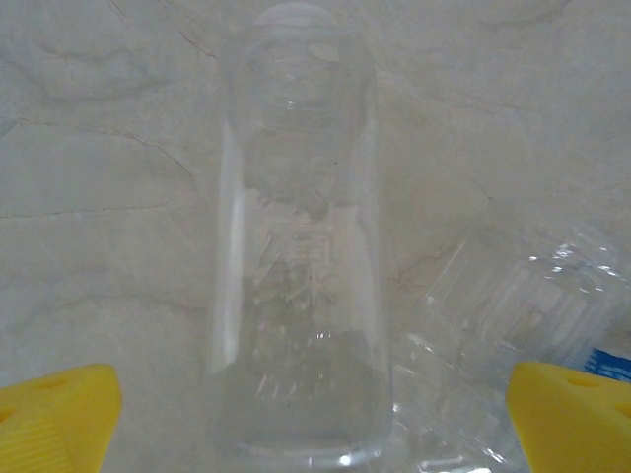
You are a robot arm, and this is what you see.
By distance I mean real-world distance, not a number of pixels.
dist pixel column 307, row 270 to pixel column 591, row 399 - 139 millimeters
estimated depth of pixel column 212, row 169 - 202 millimeters
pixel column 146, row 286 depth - 192 millimeters
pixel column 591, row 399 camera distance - 70 millimeters
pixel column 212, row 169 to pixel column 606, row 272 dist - 219 millimeters
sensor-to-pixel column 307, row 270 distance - 198 millimeters
